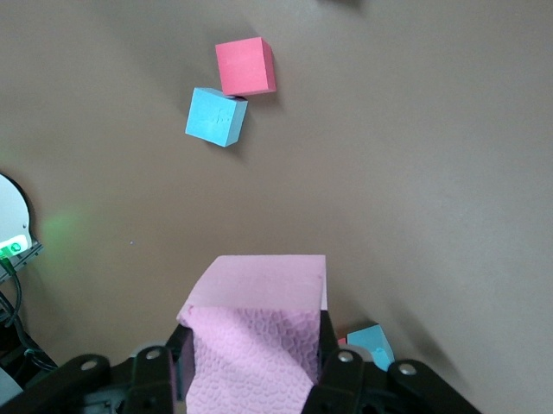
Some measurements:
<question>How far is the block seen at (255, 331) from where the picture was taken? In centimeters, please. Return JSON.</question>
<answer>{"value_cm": 13.2}</answer>
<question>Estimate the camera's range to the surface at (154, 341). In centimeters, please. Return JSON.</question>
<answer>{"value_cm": 65.6}</answer>
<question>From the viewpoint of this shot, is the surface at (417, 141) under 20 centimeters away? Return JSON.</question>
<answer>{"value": false}</answer>
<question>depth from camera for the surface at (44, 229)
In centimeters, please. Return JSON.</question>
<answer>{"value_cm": 61.3}</answer>
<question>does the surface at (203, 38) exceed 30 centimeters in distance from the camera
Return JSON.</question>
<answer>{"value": true}</answer>
